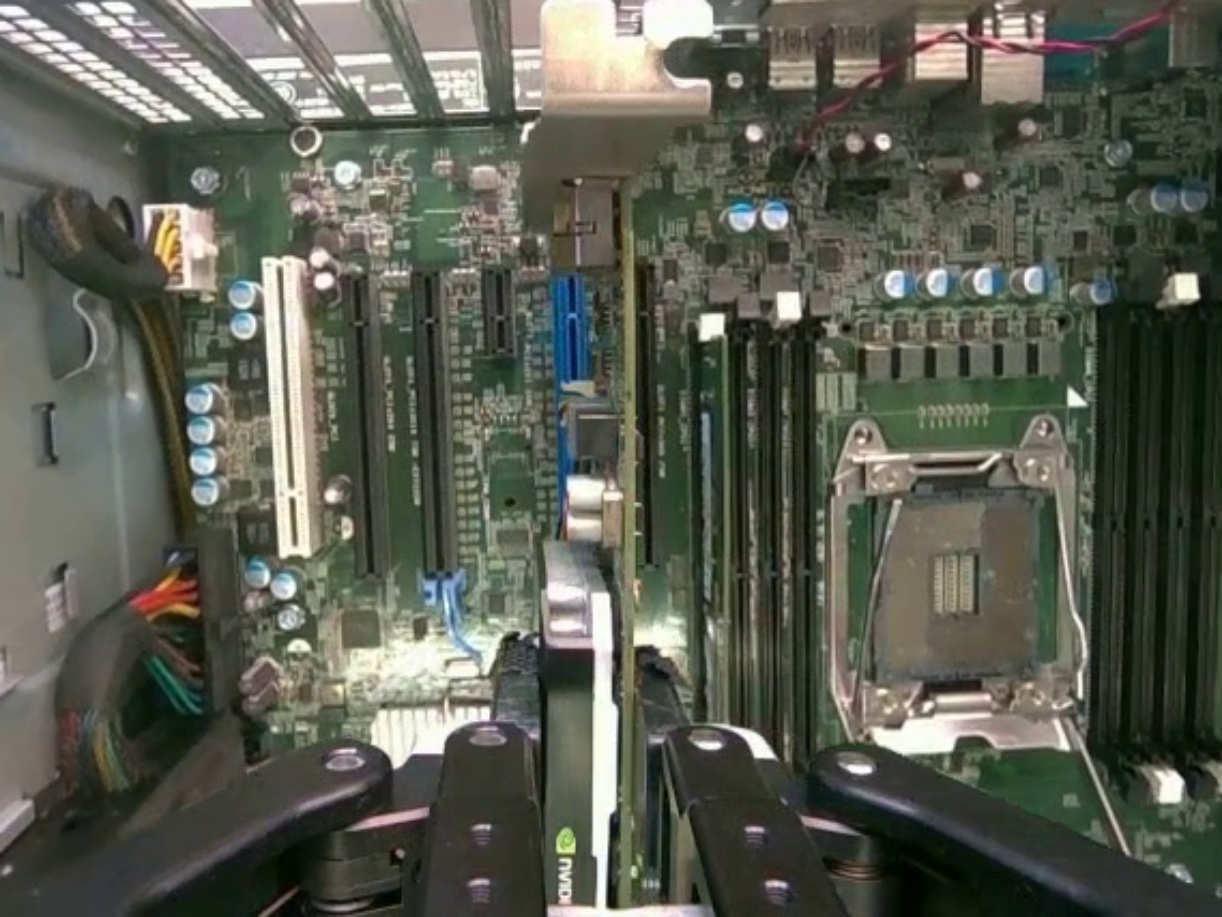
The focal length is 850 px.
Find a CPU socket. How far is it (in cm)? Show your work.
Pixel: (954, 617)
Edges: (952, 452), (959, 739)
Apparent size = √((959 - 952)² + (739 - 452)²) = 287 px
Physical size ≈ 8.7 cm
Distance = focal length × physical size / apparent size = 850 × 8.7 / 287 = 25.8 cm
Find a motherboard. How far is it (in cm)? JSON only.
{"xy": [924, 391], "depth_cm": 25.4}
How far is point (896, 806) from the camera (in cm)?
9.1
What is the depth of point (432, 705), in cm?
25.9
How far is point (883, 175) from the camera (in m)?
0.249
